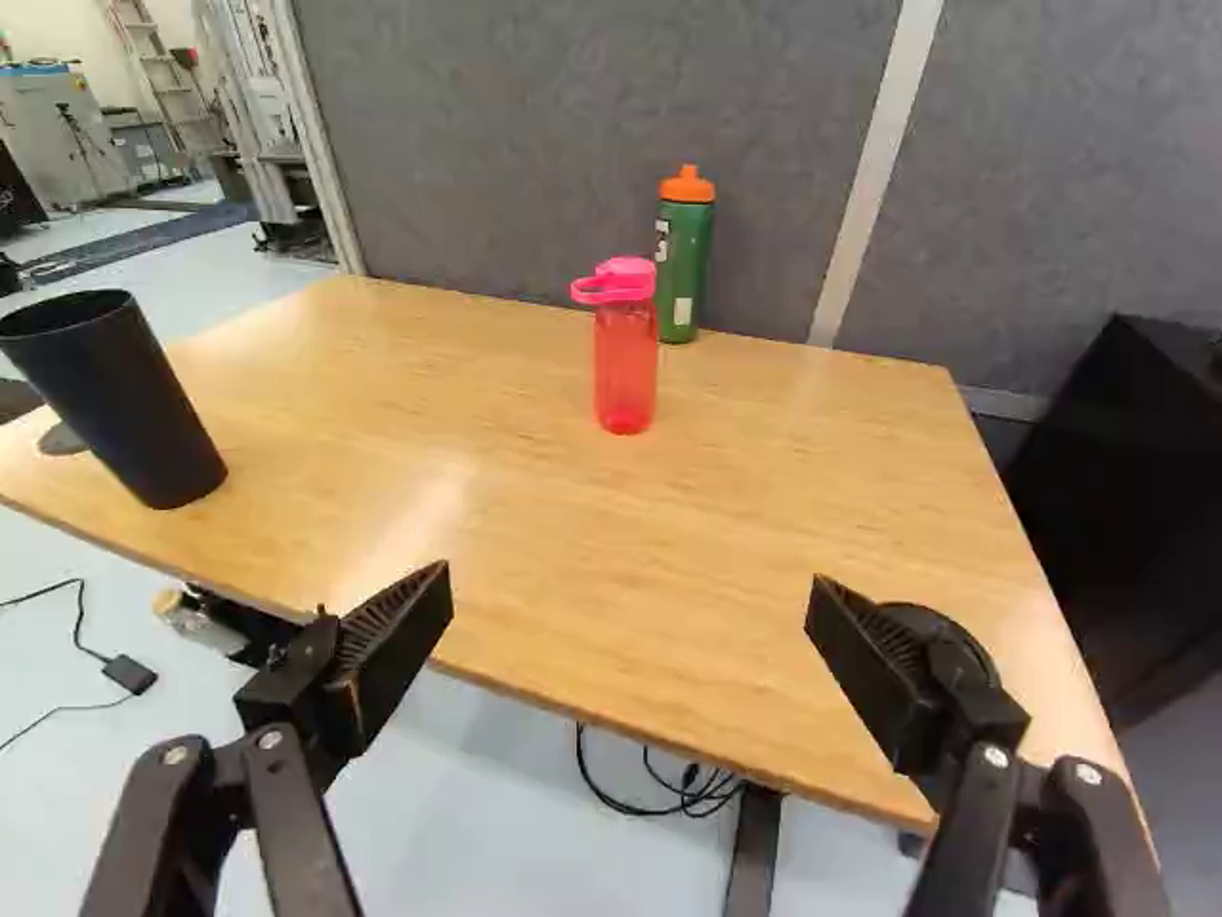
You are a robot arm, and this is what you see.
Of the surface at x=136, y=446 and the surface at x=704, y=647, the surface at x=136, y=446 is higher.
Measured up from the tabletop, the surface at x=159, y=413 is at 92 millimetres.
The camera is 301 millimetres above the tabletop.
